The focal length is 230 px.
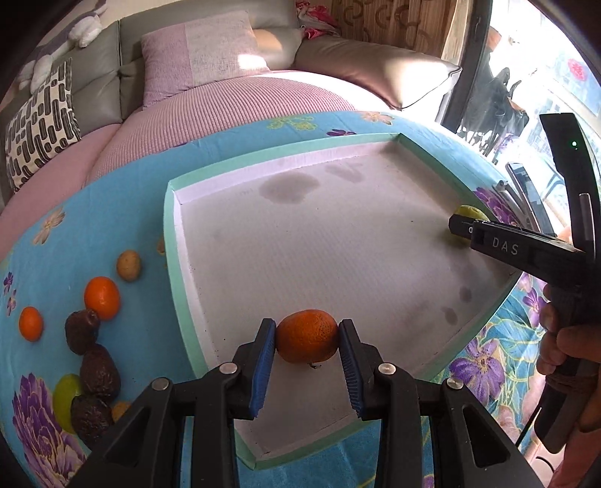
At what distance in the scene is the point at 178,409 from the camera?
0.061m

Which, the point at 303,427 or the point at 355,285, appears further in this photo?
the point at 355,285

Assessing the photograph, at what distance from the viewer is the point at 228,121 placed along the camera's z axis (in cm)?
33.5

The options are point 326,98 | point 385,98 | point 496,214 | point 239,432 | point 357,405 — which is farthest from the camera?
point 385,98

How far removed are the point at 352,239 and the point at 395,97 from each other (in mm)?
523

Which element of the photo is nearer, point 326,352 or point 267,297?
point 326,352

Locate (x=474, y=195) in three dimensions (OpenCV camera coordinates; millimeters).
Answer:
(193, -80, 202)

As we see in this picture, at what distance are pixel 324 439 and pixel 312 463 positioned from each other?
0.032 m

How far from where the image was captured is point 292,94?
0.398 meters

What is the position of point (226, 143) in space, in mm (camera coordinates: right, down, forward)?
(-108, -167, 274)

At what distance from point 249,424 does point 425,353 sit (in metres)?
0.127

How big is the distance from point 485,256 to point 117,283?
0.364 metres

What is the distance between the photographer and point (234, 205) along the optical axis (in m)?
0.204

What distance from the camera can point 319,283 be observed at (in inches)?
6.48

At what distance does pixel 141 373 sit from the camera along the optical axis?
11.9 centimetres

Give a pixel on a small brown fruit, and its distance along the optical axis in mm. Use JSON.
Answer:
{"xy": [128, 265], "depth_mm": 150}

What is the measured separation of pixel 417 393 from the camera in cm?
6.8

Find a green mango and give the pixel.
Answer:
(65, 398)

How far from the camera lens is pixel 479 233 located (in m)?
0.118
